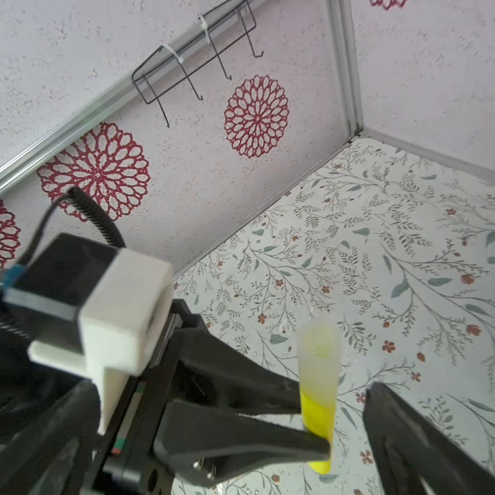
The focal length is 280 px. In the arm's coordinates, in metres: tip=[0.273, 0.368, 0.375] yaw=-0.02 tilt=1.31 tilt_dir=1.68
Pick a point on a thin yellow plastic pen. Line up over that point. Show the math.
Thin yellow plastic pen: at (319, 399)
Spot straight below the gripper: (279, 437)
Error right in the picture: about 0.025 m
Error up in the picture: about 0.005 m
Picture right, in the arm's axes = (cos(yaw), sin(yaw)) = (cos(-0.02), sin(-0.02)) = (1.000, -0.020)
Picture up, in the arm's axes = (-sin(yaw), cos(yaw)) = (0.020, 1.000)
Move = error right * picture right + error up * picture up = 0.025 * (1.000, -0.020) + 0.005 * (0.020, 1.000) = (0.025, 0.005) m
Target = tip + move = (0.273, 0.368) + (0.025, 0.005) = (0.298, 0.373) m
Length of the move = sqrt(0.025^2 + 0.005^2) = 0.025 m
Lined up already (within 0.02 m)? 0.025 >= 0.02, so no
